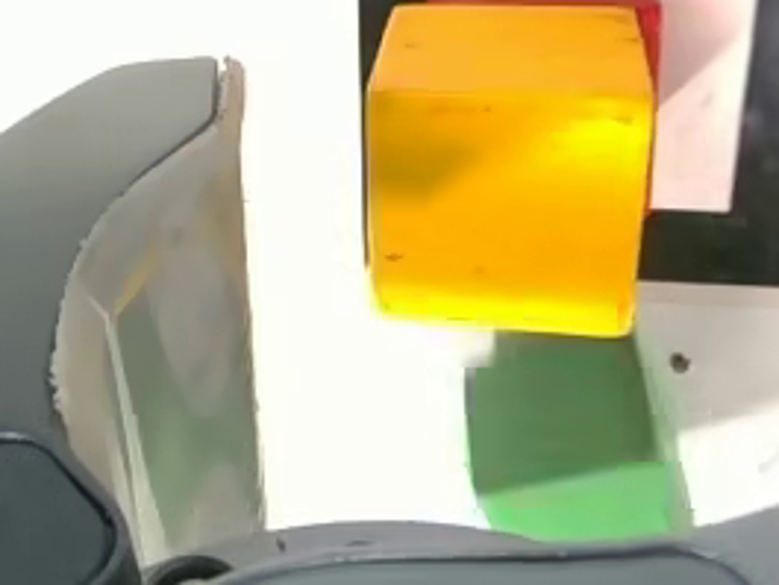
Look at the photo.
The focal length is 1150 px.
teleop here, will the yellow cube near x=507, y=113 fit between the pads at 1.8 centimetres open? Nope.
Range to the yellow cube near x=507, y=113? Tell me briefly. About 16.5 centimetres from the camera.
